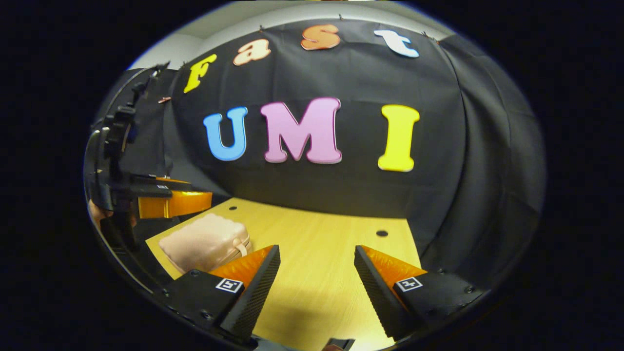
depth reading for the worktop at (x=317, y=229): 67.9 centimetres
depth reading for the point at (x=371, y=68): 46.0 centimetres
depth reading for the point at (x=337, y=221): 73.9 centimetres
